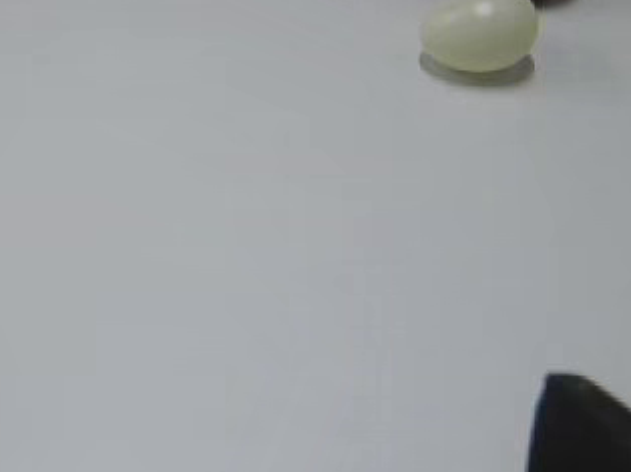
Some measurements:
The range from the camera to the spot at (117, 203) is 45.3 centimetres.
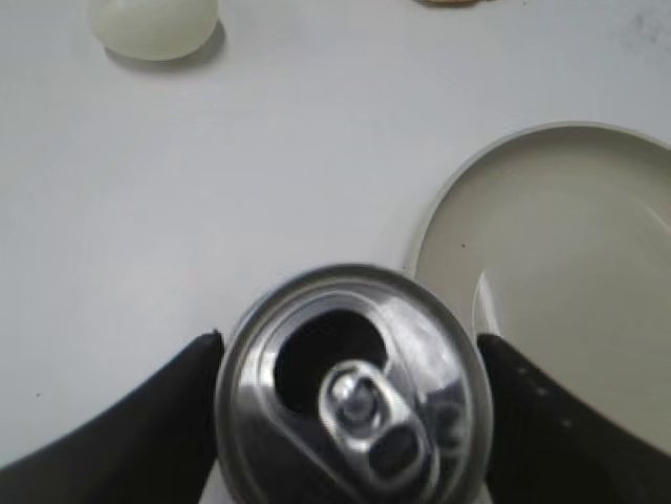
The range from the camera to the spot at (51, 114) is 24.5 centimetres.
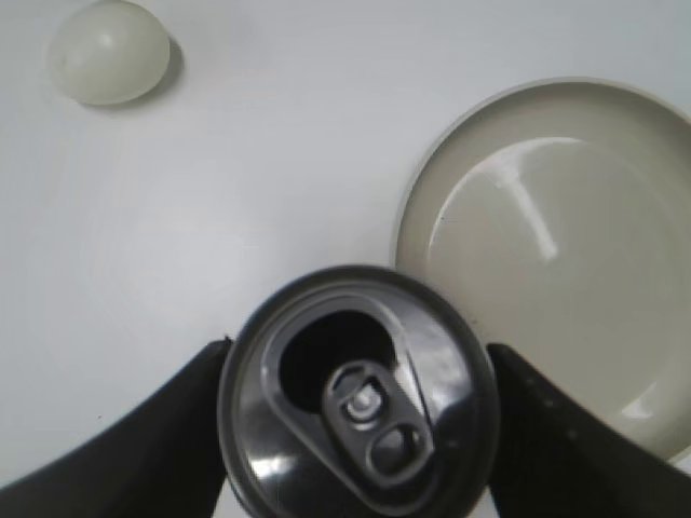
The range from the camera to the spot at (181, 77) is 29.4 centimetres.
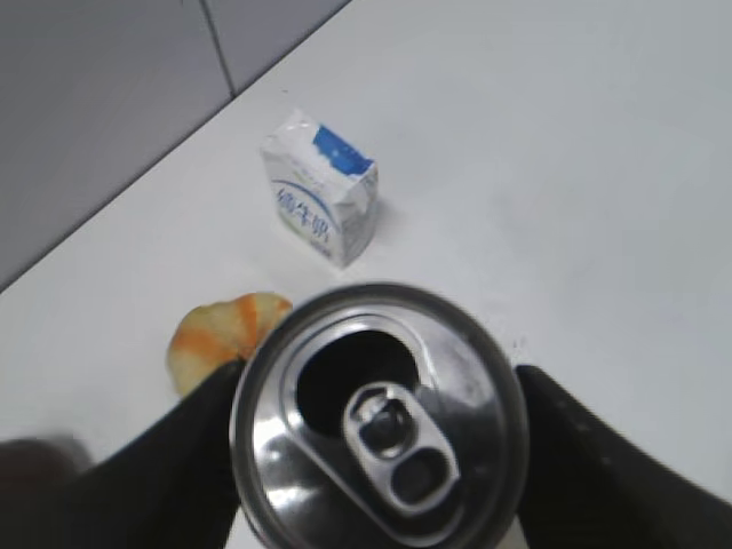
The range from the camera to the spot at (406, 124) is 45.8 centimetres.
